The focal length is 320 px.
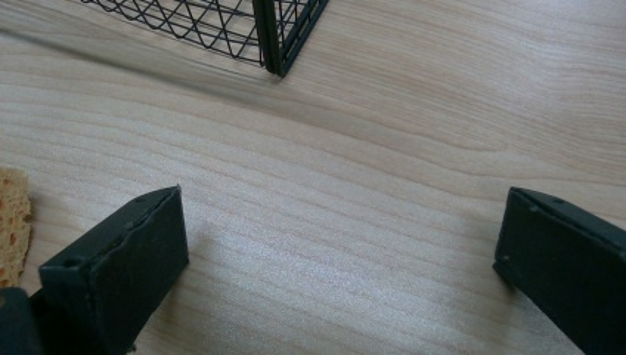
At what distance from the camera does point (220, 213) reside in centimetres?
10.2

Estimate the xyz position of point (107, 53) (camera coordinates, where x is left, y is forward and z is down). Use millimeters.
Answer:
(87, 135, -52)

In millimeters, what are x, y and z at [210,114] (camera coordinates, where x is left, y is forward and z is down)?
(38, 120, -23)

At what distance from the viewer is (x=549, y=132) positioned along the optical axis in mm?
116

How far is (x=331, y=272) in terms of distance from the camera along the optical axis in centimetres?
9.4

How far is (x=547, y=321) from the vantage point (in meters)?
0.088

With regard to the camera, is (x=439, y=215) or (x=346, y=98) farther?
(x=346, y=98)

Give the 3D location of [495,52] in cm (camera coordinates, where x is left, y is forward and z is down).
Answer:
(-7.7, 13.4, -5.2)

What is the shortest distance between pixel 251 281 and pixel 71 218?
0.063 m

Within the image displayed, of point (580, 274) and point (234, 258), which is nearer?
point (580, 274)

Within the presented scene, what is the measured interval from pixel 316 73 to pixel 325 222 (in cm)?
6.3

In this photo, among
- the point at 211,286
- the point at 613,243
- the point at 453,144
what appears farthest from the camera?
the point at 453,144

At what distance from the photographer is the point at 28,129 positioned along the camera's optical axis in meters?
0.118

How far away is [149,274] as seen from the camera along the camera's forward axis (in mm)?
66

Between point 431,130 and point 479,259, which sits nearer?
point 479,259

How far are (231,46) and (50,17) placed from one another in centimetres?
8.8

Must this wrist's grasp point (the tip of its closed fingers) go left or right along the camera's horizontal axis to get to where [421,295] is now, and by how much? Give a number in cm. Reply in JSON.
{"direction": "right", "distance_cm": 2.2}

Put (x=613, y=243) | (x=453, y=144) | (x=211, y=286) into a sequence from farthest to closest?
1. (x=453, y=144)
2. (x=211, y=286)
3. (x=613, y=243)

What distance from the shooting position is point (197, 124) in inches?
4.65

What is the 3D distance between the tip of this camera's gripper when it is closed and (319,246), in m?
0.022

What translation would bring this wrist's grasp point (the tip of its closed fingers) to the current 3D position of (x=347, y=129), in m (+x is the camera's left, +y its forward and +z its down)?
(-0.004, 0.004, -0.024)

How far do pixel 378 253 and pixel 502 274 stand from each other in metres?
0.036

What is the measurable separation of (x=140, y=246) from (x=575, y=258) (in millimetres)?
86

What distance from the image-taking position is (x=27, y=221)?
0.328 feet

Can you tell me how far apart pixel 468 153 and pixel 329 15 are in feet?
0.284

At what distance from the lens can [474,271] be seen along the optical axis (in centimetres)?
9.4

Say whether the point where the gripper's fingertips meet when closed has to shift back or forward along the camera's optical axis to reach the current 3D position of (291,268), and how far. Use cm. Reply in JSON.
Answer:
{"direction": "back", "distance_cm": 1.8}
